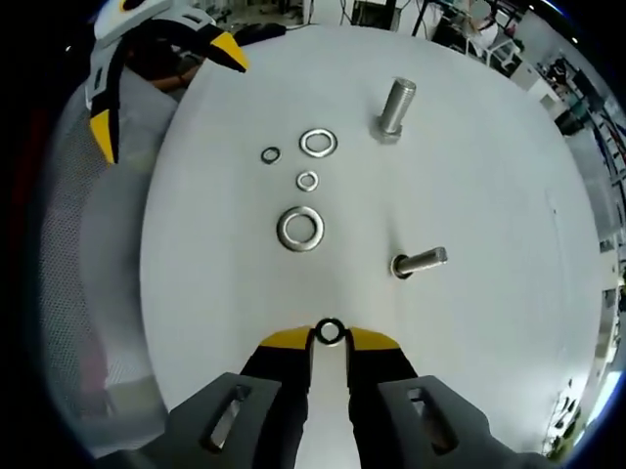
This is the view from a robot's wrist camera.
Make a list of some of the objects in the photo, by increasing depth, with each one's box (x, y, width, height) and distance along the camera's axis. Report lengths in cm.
1. silver metal bolt: [390, 247, 58, 32], 13.6 cm
2. silver metal bolt: [371, 78, 46, 66], 16.6 cm

